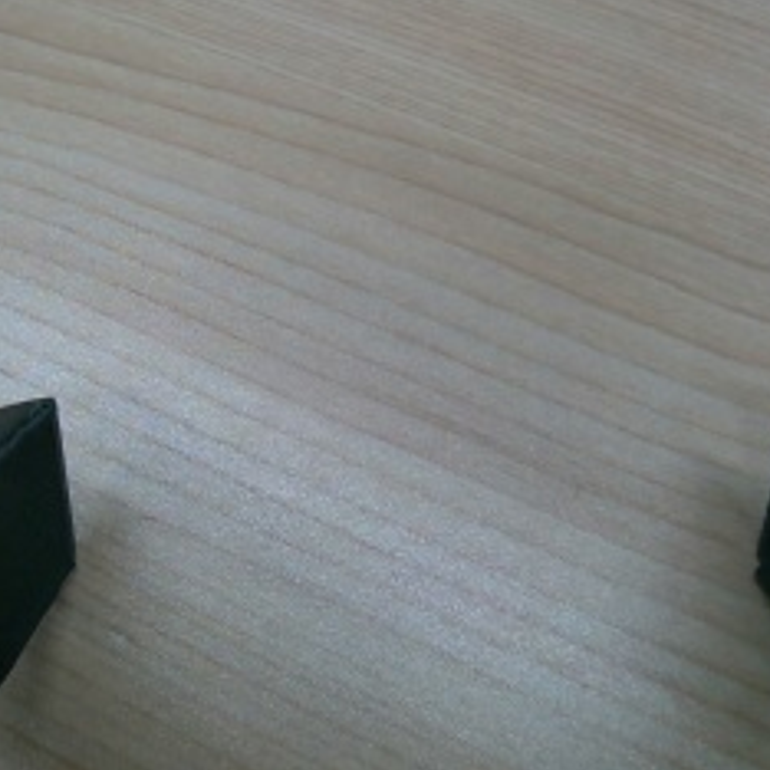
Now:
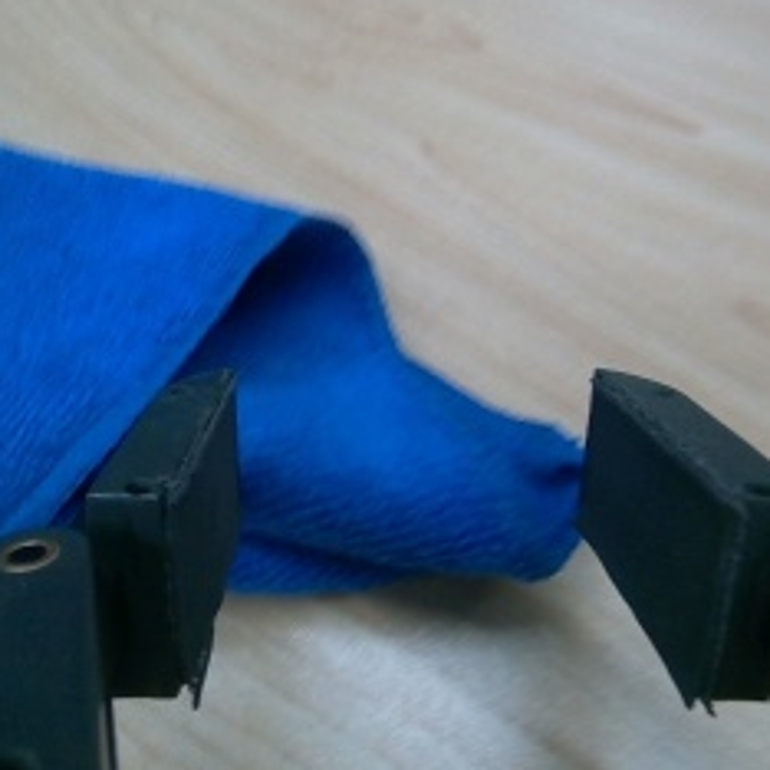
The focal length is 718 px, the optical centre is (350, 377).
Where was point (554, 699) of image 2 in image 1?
[119, 37]
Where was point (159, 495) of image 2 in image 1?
on the gripper
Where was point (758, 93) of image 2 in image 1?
out of view
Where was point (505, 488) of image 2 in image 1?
out of view
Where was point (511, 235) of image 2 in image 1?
out of view
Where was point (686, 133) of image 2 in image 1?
out of view
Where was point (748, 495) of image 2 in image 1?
on the gripper
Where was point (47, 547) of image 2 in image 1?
on the gripper
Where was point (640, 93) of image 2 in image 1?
out of view
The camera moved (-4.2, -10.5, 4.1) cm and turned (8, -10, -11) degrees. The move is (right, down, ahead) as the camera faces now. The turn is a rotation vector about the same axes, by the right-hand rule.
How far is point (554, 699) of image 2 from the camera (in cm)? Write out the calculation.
Same point in image 1: (119, 37)
Lens distortion: small
Corrected for the turn = (119, 37) rotated by (-8, 10, 11) degrees = (313, 138)
Parallax in y = 138 - 699 = -561 px
Pixels from centre = 138 - 377 = -239 px
Depth = (focal length * move down - pixels from centre * move ahead) / parallax = (718 * (-10.5) - (-239) * 4.1) / (-561) = (-7539 - (-979.9)) / (-561) = -6559.1 / (-561) = 11.7 cm
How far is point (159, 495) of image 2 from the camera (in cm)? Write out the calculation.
Same point in image 1: it moves with the camera, so can't triangulate
Estimated depth: about 6.8 cm
